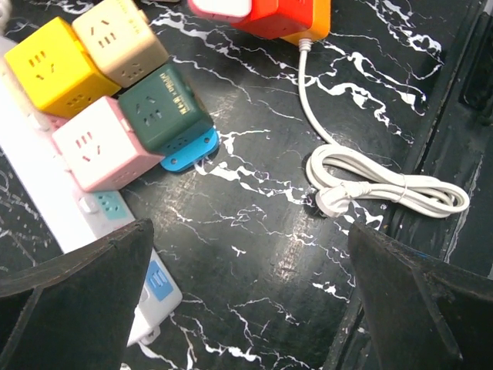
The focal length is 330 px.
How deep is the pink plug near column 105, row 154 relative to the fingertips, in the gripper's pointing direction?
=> It's 11.4 cm.
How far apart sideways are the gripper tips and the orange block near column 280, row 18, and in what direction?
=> Best guess: 2.4 cm right.
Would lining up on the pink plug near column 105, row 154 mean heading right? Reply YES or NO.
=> NO
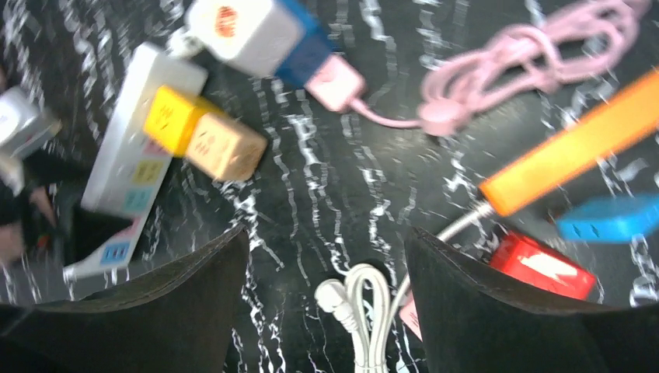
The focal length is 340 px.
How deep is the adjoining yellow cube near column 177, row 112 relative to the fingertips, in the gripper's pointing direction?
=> It's 21.9 cm.
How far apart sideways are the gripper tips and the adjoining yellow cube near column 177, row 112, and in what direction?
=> Best guess: 16.0 cm left.
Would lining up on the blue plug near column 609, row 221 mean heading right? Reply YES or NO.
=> YES
